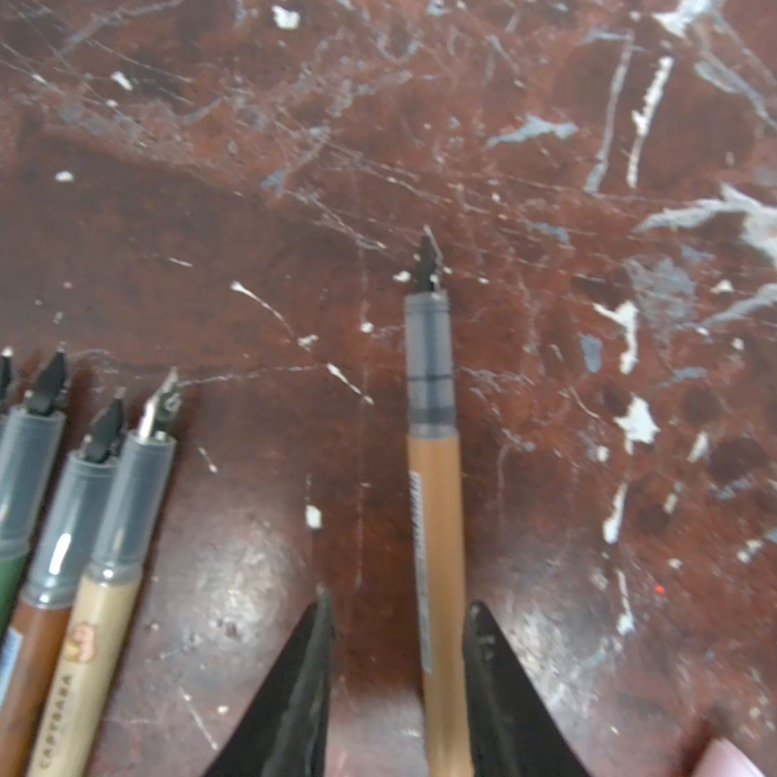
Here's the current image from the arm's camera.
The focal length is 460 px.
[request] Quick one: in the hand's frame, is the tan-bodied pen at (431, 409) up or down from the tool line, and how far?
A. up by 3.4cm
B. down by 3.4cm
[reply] A
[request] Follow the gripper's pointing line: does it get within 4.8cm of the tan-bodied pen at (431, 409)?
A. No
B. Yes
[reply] B
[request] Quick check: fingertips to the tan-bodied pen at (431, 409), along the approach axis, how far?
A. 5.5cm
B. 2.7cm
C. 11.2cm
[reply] B
